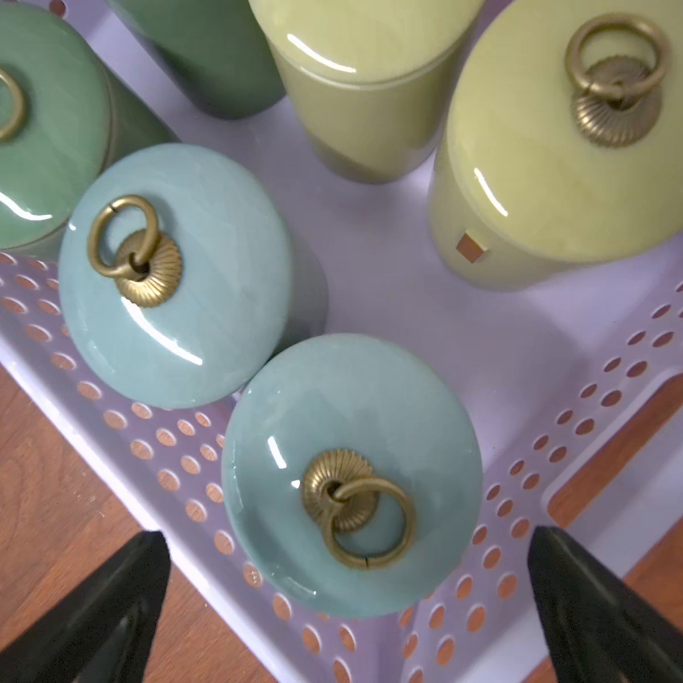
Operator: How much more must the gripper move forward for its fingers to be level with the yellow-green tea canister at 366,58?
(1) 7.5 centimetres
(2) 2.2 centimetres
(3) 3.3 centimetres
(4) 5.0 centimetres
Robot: 1
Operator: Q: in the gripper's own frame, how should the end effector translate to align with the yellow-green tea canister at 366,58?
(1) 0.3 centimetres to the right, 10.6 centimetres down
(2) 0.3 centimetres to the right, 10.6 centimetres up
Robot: 2
